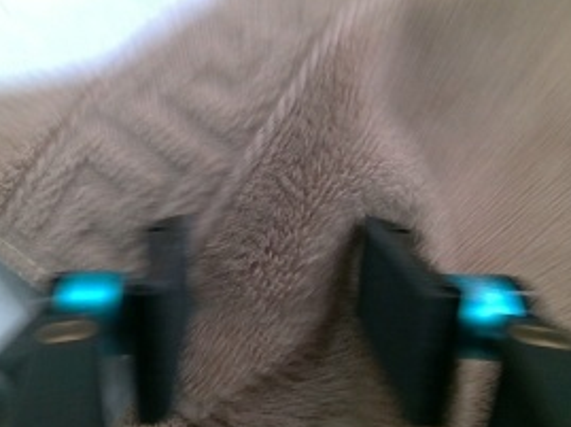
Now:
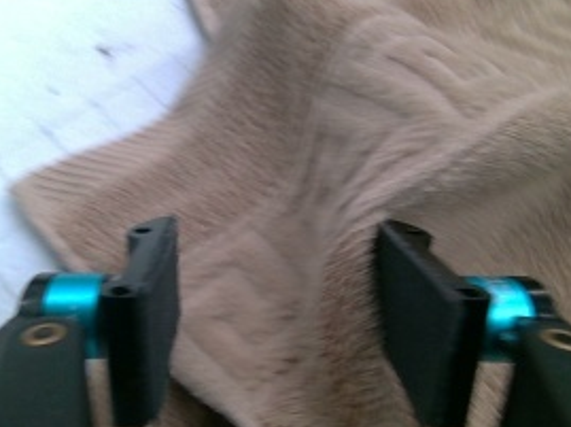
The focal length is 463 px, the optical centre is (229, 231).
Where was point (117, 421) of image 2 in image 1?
on the gripper
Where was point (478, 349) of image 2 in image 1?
on the gripper
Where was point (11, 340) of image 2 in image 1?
on the gripper
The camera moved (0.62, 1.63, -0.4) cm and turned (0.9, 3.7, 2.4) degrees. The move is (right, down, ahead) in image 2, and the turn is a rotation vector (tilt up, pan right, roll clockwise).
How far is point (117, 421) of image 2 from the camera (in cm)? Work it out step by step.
In image 1: it moves with the camera, so can't triangulate
Depth ≈ 7.8 cm
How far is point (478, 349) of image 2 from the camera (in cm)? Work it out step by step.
In image 1: it moves with the camera, so can't triangulate
Depth ≈ 7.2 cm
